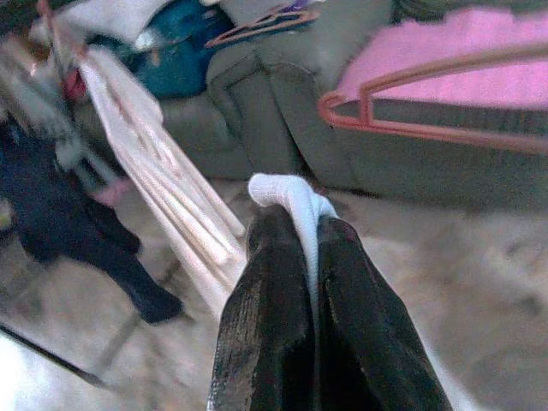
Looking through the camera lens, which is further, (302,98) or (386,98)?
(302,98)

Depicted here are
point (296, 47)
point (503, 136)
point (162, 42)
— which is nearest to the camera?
point (503, 136)

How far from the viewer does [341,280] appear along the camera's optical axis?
65mm

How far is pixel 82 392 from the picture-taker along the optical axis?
98.2cm

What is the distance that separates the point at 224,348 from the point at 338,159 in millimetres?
1011

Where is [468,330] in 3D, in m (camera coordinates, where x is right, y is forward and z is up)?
(0.447, 0.818, -0.295)

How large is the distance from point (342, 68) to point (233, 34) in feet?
1.127

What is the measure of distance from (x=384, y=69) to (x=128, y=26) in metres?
0.713

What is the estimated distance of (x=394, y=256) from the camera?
96.0 cm

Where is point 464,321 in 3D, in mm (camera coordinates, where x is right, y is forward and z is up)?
(443, 828, -278)

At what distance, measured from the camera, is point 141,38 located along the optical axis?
3.426 feet

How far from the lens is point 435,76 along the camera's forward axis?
0.763 metres

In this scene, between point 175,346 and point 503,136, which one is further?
point 175,346

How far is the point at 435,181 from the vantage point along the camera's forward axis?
91.9cm

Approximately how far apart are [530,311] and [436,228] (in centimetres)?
28.7

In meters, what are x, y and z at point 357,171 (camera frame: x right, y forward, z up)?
(0.234, 1.039, 0.100)

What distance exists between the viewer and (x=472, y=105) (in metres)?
0.693

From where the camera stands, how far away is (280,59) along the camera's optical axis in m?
0.894

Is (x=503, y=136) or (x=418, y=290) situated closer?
(x=503, y=136)

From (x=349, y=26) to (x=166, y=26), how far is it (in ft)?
1.713

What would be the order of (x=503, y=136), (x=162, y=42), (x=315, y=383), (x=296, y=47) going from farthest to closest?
(x=162, y=42)
(x=296, y=47)
(x=503, y=136)
(x=315, y=383)

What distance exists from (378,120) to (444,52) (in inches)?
9.05

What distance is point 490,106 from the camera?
0.678 meters
